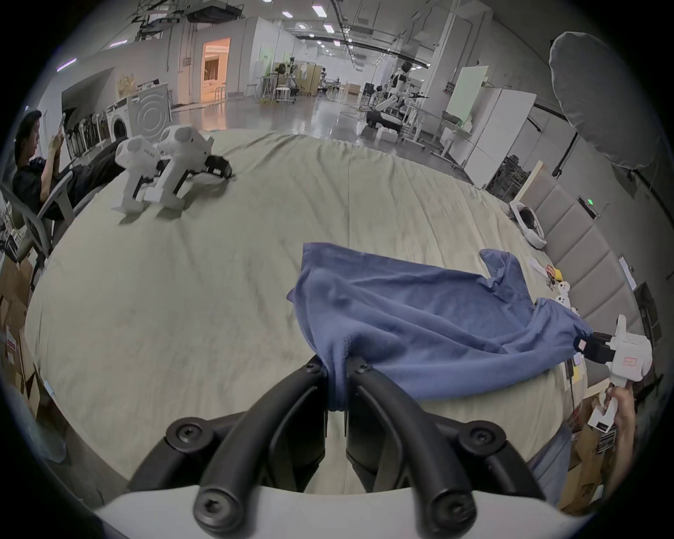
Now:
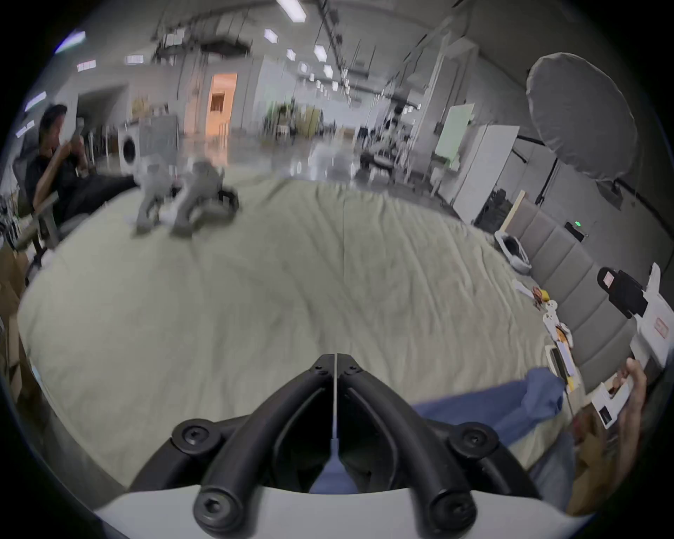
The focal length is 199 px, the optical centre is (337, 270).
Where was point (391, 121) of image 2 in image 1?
[398, 78]
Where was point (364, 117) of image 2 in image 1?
[370, 74]
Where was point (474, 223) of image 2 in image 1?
[486, 188]
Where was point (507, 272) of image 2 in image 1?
[522, 246]
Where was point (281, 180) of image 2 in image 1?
[280, 140]
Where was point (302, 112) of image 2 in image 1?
[303, 70]
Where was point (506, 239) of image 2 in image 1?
[521, 210]
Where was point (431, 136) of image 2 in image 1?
[442, 95]
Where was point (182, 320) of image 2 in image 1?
[175, 313]
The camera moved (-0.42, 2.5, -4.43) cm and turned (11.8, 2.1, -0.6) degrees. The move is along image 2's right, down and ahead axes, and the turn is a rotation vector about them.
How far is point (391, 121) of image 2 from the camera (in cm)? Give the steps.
In image 1: (398, 78)
Lens distortion: too large to triangulate
Estimated depth: about 299.0 cm
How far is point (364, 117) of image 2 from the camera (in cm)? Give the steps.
In image 1: (370, 74)
Lens distortion: too large to triangulate
Estimated depth: about 493.1 cm
